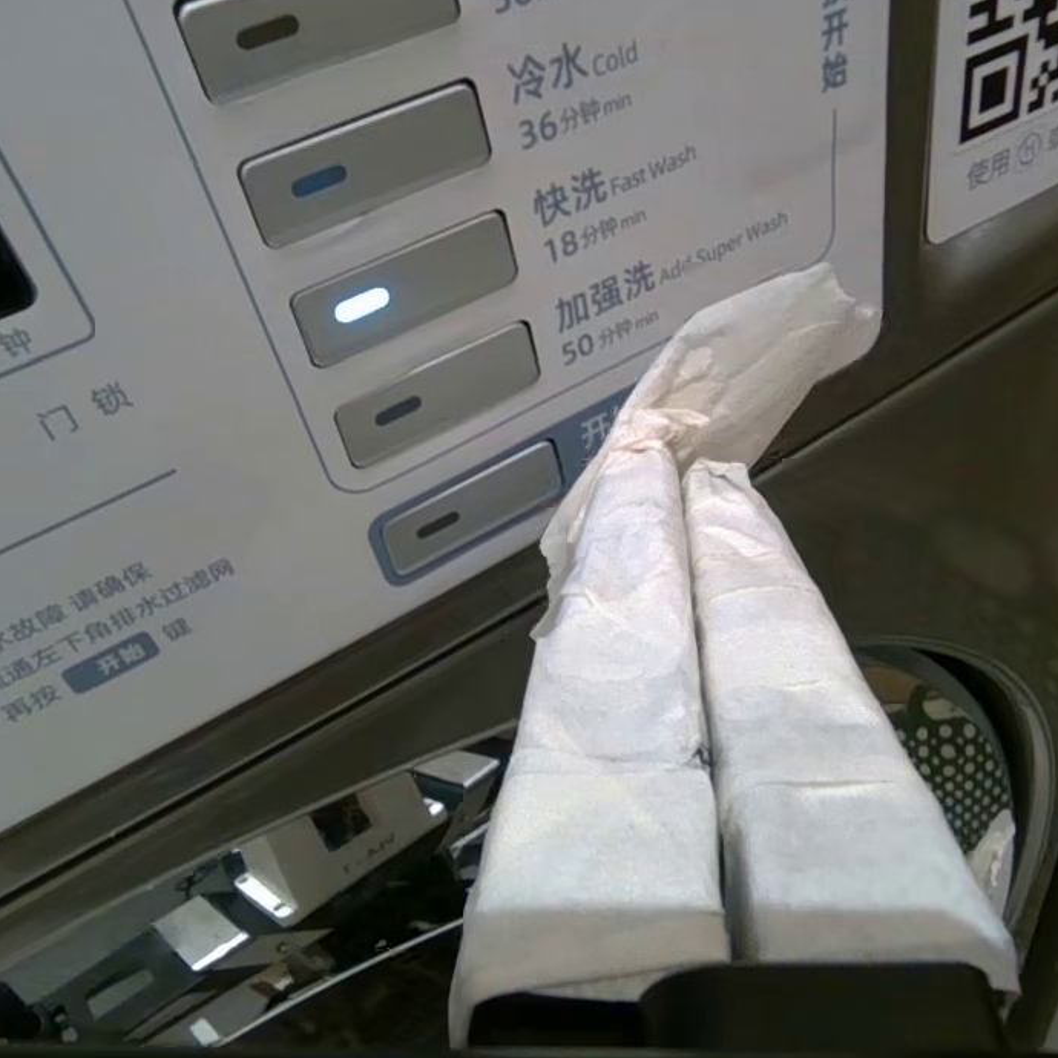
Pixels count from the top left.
Prompt: Should a rope on the button near (364, 307) be pulled leftwards to centre it in the frame?
(A) yes
(B) no
Response: B

Prompt: If the goal is to get the button near (364, 307) nearer the photo's vertical midline, should I tap its left or right side?
(A) left
(B) right
Response: A

